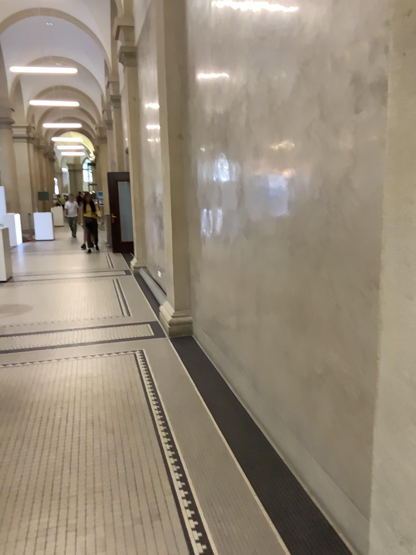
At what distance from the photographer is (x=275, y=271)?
2693 mm

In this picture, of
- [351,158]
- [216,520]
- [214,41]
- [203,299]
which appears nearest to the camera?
[351,158]

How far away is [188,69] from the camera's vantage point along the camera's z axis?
4543mm

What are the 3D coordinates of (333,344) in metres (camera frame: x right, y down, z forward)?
(0.56, 0.31, 2.08)

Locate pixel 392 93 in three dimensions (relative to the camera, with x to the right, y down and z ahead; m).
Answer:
(0.51, -0.51, 1.28)

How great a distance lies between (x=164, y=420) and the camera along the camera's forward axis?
3193 millimetres

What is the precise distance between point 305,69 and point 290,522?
7.02 feet

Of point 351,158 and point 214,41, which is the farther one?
point 214,41

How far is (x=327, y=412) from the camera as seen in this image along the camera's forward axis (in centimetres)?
217

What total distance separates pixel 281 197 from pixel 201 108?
1.93 m

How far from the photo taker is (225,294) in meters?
3.71

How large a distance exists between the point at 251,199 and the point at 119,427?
176cm

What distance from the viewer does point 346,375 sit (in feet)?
6.50

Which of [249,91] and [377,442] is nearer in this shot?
[377,442]

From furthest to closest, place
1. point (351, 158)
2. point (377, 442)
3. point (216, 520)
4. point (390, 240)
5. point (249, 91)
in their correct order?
1. point (249, 91)
2. point (216, 520)
3. point (351, 158)
4. point (377, 442)
5. point (390, 240)

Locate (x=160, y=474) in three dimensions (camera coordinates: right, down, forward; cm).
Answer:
(-27, 112, 258)

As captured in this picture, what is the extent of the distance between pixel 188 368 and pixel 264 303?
59.5 inches

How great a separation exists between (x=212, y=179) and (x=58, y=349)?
238cm

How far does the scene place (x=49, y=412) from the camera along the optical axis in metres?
3.36

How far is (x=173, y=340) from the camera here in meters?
4.95

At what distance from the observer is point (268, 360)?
114 inches

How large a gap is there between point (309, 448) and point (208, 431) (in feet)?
2.83
